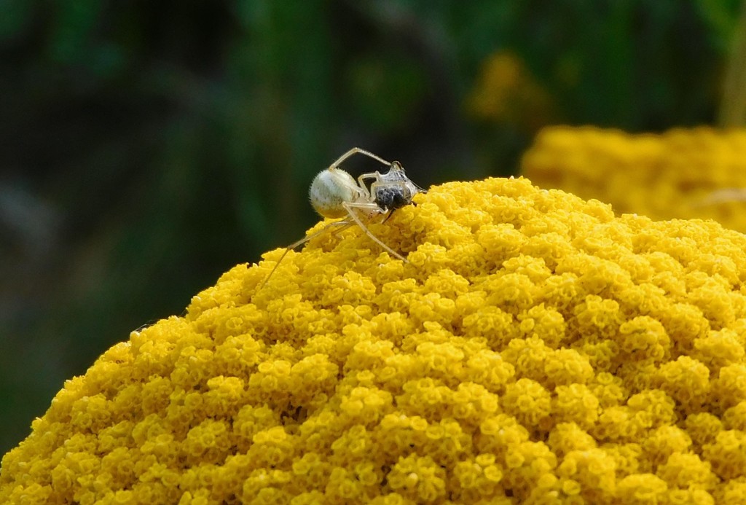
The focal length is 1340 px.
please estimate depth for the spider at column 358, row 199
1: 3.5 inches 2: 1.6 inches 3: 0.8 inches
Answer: 1: 3.5 inches
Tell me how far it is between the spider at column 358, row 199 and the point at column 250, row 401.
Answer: 0.7 inches
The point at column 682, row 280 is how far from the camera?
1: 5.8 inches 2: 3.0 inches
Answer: 2: 3.0 inches
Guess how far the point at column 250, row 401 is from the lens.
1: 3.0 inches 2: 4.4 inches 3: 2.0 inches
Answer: 1: 3.0 inches
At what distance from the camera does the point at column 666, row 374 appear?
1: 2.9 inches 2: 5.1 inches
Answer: 1: 2.9 inches
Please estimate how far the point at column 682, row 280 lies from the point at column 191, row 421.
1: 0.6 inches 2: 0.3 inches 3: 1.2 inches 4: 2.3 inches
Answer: 3: 1.2 inches
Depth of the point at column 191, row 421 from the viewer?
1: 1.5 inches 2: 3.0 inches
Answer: 2: 3.0 inches
